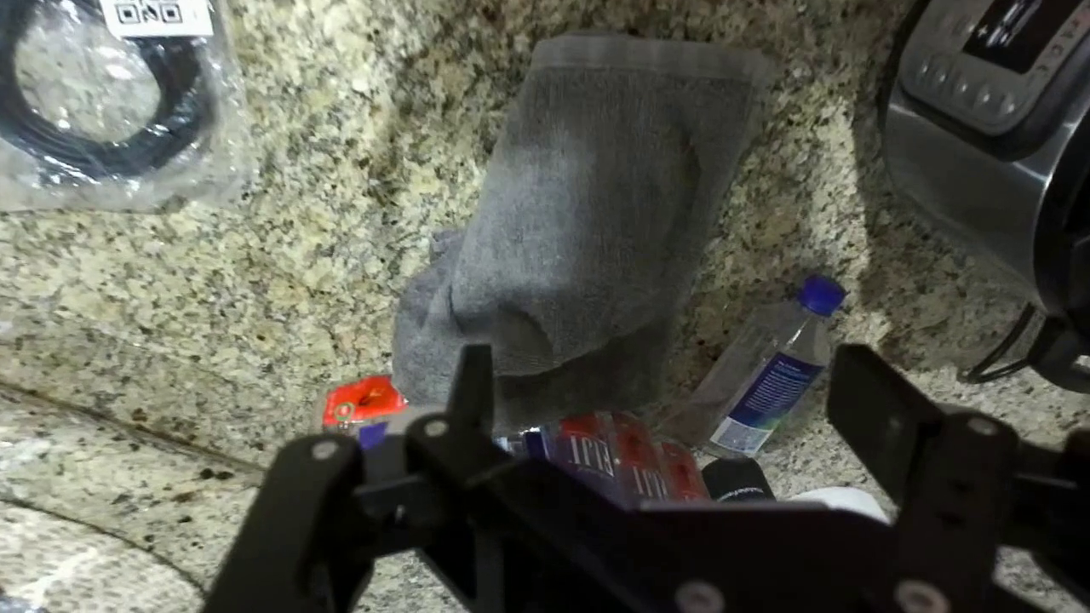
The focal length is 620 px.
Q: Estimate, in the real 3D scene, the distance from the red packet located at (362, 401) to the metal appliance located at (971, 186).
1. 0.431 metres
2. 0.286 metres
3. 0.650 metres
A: 1
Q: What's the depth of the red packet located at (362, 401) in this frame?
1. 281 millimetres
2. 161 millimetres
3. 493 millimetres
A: 3
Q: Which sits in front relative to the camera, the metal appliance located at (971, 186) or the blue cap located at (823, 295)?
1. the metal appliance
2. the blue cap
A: 1
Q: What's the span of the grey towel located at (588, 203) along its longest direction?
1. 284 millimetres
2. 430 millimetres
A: 1
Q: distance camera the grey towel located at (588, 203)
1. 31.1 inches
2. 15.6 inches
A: 2
